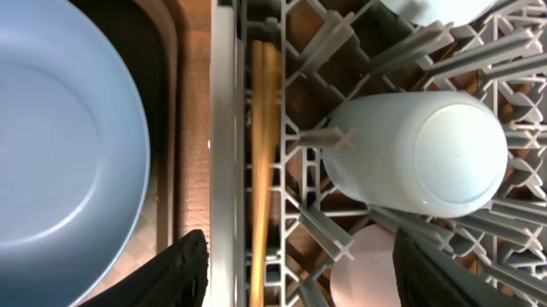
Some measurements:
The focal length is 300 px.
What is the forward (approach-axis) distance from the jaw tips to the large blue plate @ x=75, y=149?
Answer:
That'd be 104 millimetres.
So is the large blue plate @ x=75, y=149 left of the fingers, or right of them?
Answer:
For the large blue plate @ x=75, y=149, it's left.
